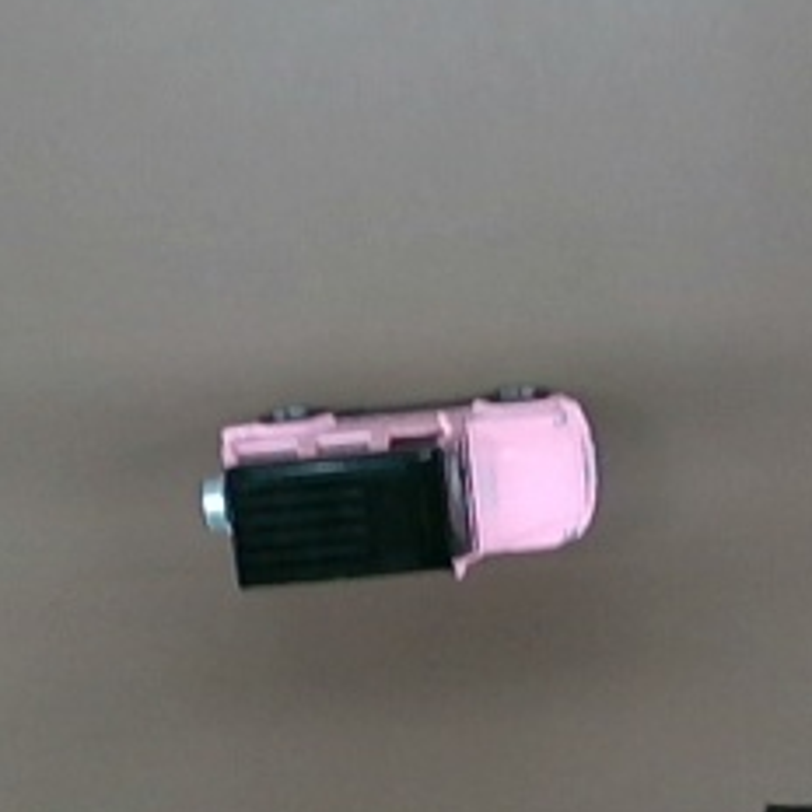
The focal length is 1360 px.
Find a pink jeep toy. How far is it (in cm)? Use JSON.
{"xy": [327, 495], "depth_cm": 43.7}
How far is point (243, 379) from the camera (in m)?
0.481
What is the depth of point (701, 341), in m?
0.478
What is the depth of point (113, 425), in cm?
48.3
